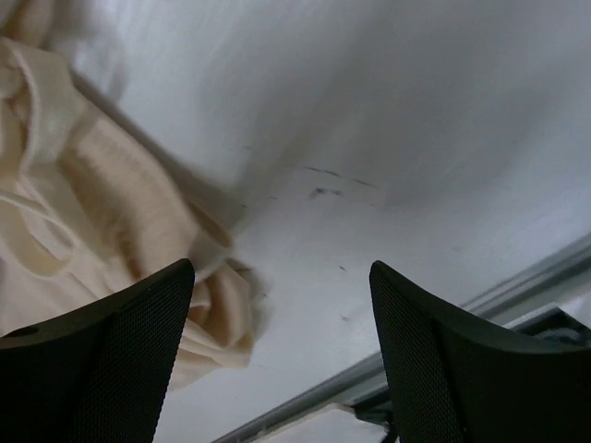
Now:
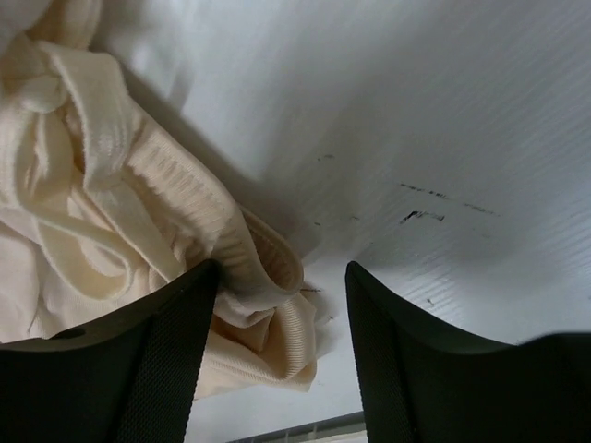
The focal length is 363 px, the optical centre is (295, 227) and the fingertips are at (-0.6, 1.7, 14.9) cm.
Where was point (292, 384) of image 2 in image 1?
[233, 353]
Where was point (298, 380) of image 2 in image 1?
[238, 350]
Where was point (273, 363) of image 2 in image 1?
[214, 335]
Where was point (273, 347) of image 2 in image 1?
[215, 321]
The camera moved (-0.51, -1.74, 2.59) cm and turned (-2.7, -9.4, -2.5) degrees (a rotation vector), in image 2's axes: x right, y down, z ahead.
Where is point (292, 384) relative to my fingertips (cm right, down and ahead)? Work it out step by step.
Same point in image 1: (233, 353)
Lens distortion: small
Corrected for the turn = (233, 353) rotated by (2.7, 9.4, 2.5) degrees = (289, 331)
Parallax in y = 331 − 384 = -53 px
Pixels from centre = 331 − 227 = 104 px
Depth = (focal length × move down − pixels from centre × move ahead) ÷ parallax = (363 × (-1.74) − 104 × 2.59) ÷ (-53) = (-631.62 − 269.36) ÷ (-53) = -900.98 ÷ (-53) = 17.0 cm
Right of the camera = (x − centre x) × depth ÷ focal length = (292 − 295) × 17.0 ÷ 363 = -0.1 cm
Down from the camera = (y − centre y) × depth ÷ focal length = (384 − 227) × 17.0 ÷ 363 = 7.4 cm
Offset = (right, down, depth) − fingertips = (-0.1, 7.4, 17.0) − (-0.6, 1.7, 14.9) = (0.5, 5.7, 2.1) cm
Would closing now pinch that exact spot? no
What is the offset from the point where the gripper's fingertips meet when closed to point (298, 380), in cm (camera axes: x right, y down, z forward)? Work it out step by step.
Same point in image 1: (238, 350)
Lens distortion: small
Corrected for the turn = (238, 350) rotated by (2.7, 9.4, 2.5) degrees = (294, 328)
Parallax in y = 328 − 380 = -52 px
Pixels from centre = 328 − 227 = 101 px
Depth = (focal length × move down − pixels from centre × move ahead) ÷ parallax = (363 × (-1.74) − 101 × 2.59) ÷ (-52) = (-631.62 − 261.59) ÷ (-52) = -893.21 ÷ (-52) = 17.2 cm
Right of the camera = (x − centre x) × depth ÷ focal length = (298 − 295) × 17.2 ÷ 363 = 0.1 cm
Down from the camera = (y − centre y) × depth ÷ focal length = (380 − 227) × 17.2 ÷ 363 = 7.2 cm
Offset = (right, down, depth) − fingertips = (0.1, 7.2, 17.2) − (-0.6, 1.7, 14.9) = (0.7, 5.5, 2.3) cm
Would closing now pinch that exact spot? no
